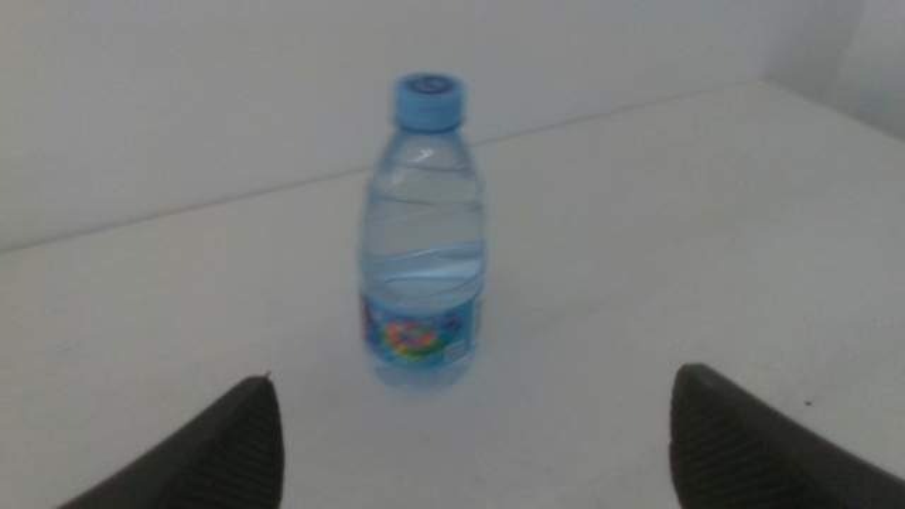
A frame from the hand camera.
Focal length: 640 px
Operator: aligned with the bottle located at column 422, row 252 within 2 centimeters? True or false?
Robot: false
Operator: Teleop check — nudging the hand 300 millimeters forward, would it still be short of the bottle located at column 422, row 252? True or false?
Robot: false
